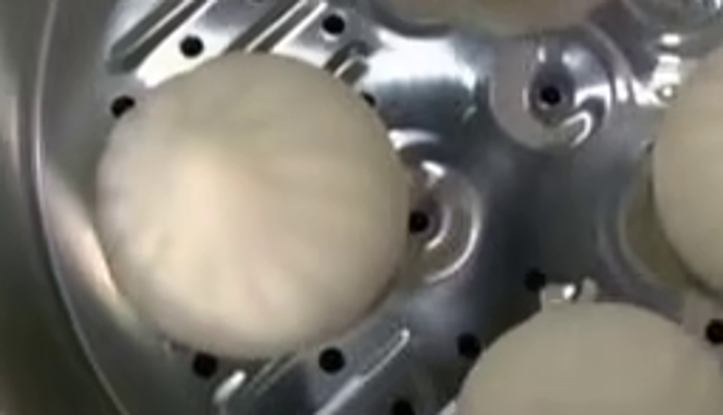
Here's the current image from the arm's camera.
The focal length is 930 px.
What's farther from the viewpoint: pixel column 103, row 35 or pixel column 224, row 213?
=> pixel column 103, row 35
how far between pixel column 103, row 35 and pixel column 549, row 221
=> 14 cm
Measure pixel column 224, row 213 to pixel column 300, row 190, straight line.
=> 2 cm
Depth of pixel column 628, row 272 from the viewer?
=> 25 cm
What's the camera's distance to pixel column 504, row 111?
=> 27 cm
Can you tell how far pixel column 300, row 190 is from the camera?
=> 22 cm
how far between pixel column 628, row 272 and pixel column 617, row 29
=> 7 cm
